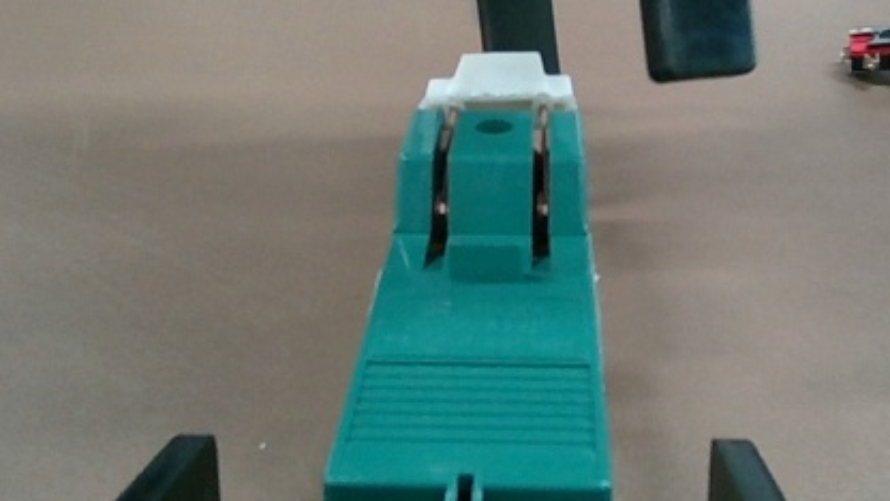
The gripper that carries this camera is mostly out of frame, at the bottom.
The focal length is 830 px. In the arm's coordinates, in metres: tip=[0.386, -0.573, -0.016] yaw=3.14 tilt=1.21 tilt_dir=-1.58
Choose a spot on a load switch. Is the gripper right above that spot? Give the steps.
Load switch: at (480, 367)
Spot straight below the gripper: (465, 487)
Error right in the image: about 0.004 m
Error up in the image: about -0.005 m, ignoring height (the point only appears above the landing spot because of the viewpoint)
Image right, in the arm's axes = (cos(yaw), sin(yaw)) = (cos(3.14), sin(3.14)) = (-1.000, 0.002)
Image up, in the arm's axes = (-sin(yaw), cos(yaw)) = (-0.002, -1.000)
Move = error right * image right + error up * image up = 0.004 * (-1.000, 0.002) + (-0.005) * (-0.002, -1.000) = (-0.004, 0.005) m
New position = tip + move = (0.386, -0.573) + (-0.004, 0.005) = (0.382, -0.568) m
Distance to move = sqrt((-0.004)^2 + 0.005^2) = 0.006 m
Lined up (within 0.02 m)? 0.006 < 0.02, so yes
